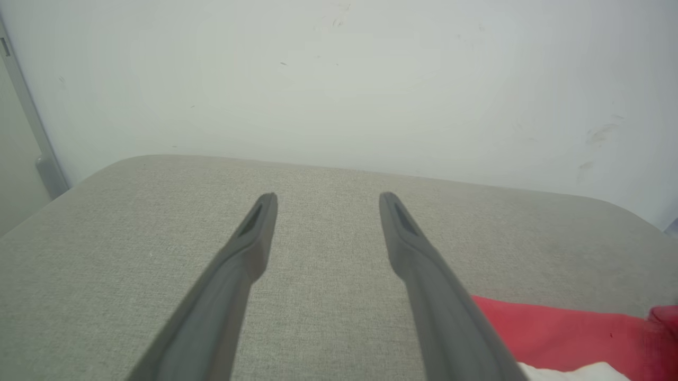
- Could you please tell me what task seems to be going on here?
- Possibly handling fabric
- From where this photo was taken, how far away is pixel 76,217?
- about 32.1 centimeters
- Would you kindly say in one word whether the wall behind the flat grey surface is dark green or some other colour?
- White
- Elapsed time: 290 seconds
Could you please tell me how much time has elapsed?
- 290 seconds
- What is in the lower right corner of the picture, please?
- It is a piece of red and white material that looks like cloth.
